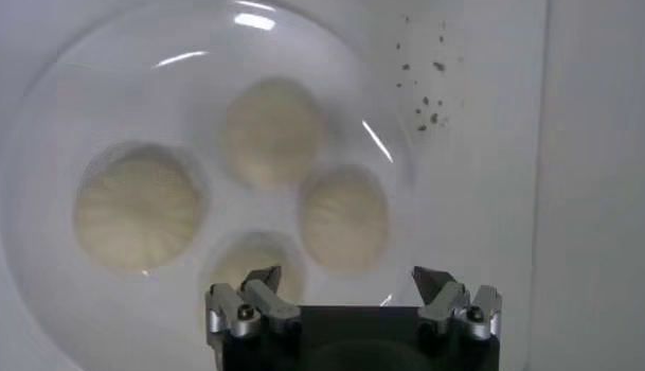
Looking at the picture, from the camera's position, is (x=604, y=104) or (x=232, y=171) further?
(x=604, y=104)

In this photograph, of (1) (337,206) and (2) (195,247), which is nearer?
(2) (195,247)

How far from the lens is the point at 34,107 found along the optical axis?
9.36 inches

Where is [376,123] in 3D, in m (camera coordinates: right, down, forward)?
(0.052, -0.059, 0.332)

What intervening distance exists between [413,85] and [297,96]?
12.9 cm

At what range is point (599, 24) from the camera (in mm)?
362

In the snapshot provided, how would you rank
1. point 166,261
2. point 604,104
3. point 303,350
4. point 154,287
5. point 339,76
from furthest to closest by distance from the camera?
point 604,104 > point 339,76 > point 154,287 > point 166,261 > point 303,350

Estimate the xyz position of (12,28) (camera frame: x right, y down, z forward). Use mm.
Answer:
(-220, -111, 253)

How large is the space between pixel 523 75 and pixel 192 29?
0.367 m

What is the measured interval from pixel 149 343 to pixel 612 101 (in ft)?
1.584

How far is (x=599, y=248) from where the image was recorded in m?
0.339

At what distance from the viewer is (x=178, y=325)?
28.1 centimetres

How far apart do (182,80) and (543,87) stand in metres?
0.407

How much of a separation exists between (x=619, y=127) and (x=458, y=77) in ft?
0.536

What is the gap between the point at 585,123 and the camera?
0.366 m

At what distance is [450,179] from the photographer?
37.2cm

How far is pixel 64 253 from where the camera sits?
250 millimetres

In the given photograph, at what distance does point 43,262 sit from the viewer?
243mm

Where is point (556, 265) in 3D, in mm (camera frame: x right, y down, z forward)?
(267, 91, 383)

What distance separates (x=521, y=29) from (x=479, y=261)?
0.279 m

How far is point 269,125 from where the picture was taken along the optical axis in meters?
0.305

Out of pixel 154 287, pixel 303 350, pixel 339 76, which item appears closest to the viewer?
pixel 303 350

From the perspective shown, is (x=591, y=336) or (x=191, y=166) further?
(x=591, y=336)
